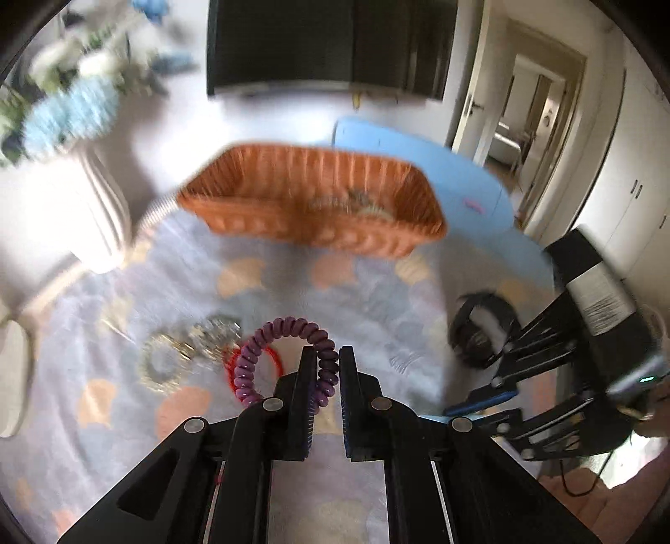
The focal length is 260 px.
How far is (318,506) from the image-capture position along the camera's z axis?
124 mm

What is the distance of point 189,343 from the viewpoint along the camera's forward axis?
19.3 centimetres

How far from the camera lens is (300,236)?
276 mm

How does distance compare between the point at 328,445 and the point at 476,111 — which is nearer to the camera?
the point at 328,445

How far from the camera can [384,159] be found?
1.137 ft

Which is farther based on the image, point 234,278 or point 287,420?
point 234,278

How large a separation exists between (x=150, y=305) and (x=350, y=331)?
196 mm

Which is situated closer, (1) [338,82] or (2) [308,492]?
(2) [308,492]

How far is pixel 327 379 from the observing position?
0.378 feet

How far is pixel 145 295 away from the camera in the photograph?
0.714 feet

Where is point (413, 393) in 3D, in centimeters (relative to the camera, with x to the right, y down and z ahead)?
(6.7, 8.6, 18.6)

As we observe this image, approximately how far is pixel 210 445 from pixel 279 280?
19.7 cm

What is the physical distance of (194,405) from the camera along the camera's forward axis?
0.525ft

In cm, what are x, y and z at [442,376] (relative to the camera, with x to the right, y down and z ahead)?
(9.7, 7.8, 19.7)

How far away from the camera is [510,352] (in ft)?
0.51

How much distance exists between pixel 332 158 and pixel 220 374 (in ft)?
1.05

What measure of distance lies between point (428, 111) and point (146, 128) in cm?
119.4

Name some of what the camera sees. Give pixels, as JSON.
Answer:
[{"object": "purple spiral coil hair tie", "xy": [284, 356]}]
